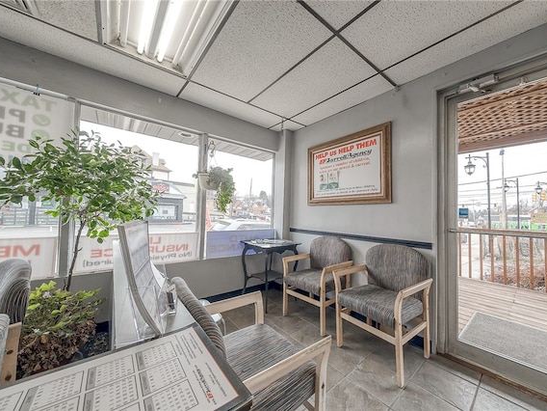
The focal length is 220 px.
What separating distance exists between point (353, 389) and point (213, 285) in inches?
79.0

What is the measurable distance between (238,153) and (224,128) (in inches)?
18.1

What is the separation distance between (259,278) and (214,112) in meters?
2.31

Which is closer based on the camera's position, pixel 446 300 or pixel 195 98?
pixel 446 300

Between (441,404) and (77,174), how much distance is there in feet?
8.77

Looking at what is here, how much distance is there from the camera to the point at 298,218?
3.49 m

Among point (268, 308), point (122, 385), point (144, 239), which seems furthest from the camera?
point (268, 308)

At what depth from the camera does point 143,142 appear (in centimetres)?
267

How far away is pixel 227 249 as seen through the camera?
3.17 m

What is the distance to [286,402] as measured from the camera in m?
0.98

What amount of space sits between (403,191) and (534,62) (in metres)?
1.28

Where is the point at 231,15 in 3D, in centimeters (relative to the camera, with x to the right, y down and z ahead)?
(-28, -131, 155)

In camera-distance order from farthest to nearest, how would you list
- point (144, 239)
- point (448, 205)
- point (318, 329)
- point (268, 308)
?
point (268, 308) > point (318, 329) > point (448, 205) > point (144, 239)

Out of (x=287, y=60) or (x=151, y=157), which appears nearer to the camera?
(x=287, y=60)

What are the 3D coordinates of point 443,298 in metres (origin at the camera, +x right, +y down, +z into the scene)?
(1.55, 0.84, 1.94)

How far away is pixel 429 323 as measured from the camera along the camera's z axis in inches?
77.4

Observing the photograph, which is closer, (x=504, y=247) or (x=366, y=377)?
(x=366, y=377)

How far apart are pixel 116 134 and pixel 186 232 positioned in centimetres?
133

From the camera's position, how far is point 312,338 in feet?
7.23

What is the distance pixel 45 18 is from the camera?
1.67m

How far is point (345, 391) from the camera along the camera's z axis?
155cm

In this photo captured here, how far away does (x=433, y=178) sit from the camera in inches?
78.5

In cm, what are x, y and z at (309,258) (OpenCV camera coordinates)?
(51, 72, 301)
